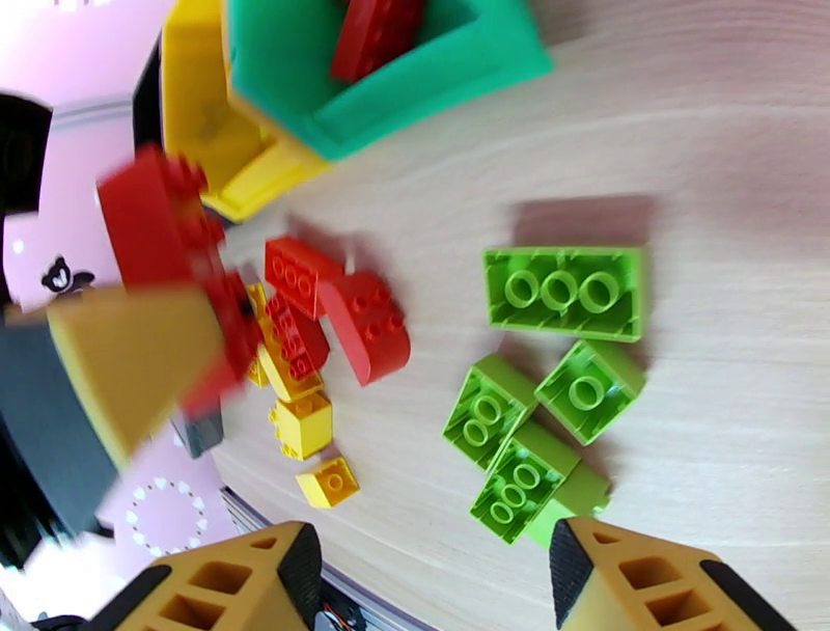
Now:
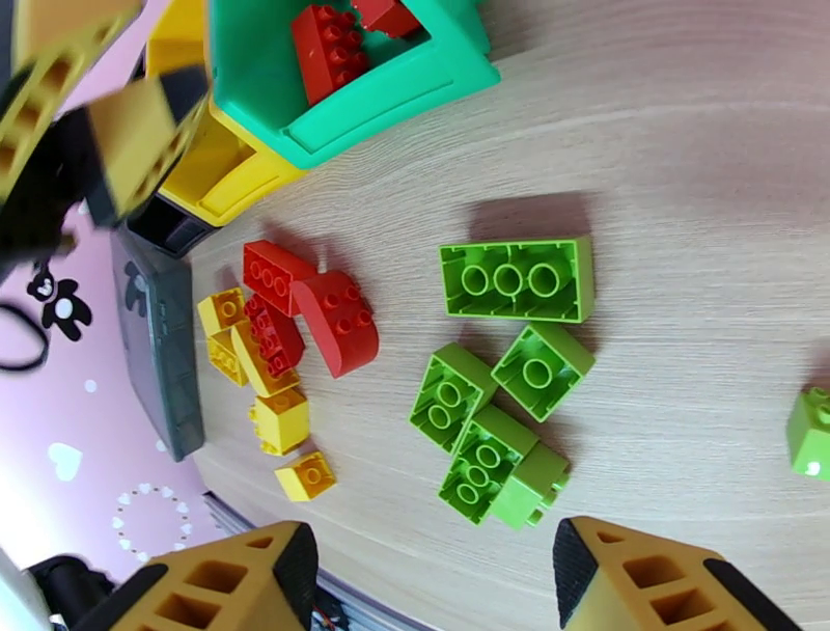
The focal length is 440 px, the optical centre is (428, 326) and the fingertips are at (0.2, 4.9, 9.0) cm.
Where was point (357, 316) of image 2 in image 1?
[388, 321]
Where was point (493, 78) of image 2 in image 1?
[544, 65]
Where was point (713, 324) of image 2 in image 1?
[771, 344]
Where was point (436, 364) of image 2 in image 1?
[474, 377]
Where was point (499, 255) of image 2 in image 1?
[547, 263]
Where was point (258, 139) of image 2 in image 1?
[281, 127]
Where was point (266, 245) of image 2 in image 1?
[289, 241]
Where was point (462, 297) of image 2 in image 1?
[505, 306]
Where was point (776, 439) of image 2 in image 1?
[824, 466]
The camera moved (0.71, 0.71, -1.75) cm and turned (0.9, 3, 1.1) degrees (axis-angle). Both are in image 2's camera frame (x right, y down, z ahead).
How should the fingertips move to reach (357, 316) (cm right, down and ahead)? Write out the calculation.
Same point in image 1: (388, 321)
Lens distortion: small
With the camera's turn undone = (388, 321) rotated by (-0.9, -3, -1.1) degrees = (365, 329)
Disparity in y = 329 - 316 = 13 px
Pixels from centre = 329 - 326 = 3 px
Depth = (focal length * move down - pixels from centre * move ahead) / disparity = (440 * 0.71 - 3 * (-1.75)) / 13 = (312.4 - (-5.25)) / 13 = 317.65 / 13 = 24.4 cm
Right of the camera = (x - centre x) * depth / focal length = (357 - 428) * 24.4 / 440 = -3.9 cm
Down from the camera = (y - centre y) * depth / focal length = (316 - 326) * 24.4 / 440 = -0.6 cm
Offset = (right, down, depth) - fingertips = (-3.9, -0.6, 24.4) - (0.2, 4.9, 9.0) = (-4.1, -5.5, 15.4) cm
Is that point where the fingertips would close? no
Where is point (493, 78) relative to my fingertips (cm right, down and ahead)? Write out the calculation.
Same point in image 1: (544, 65)
Lens distortion: too large to triangulate
Estimated depth: about 14.4 cm
Right of the camera: about 2.4 cm
Down from the camera: about -9.4 cm
Offset = (right, down, depth) - fingertips = (2.4, -9.4, 14.4) - (0.2, 4.9, 9.0) = (2.2, -14.3, 5.4) cm
Is that point where the fingertips would close? no
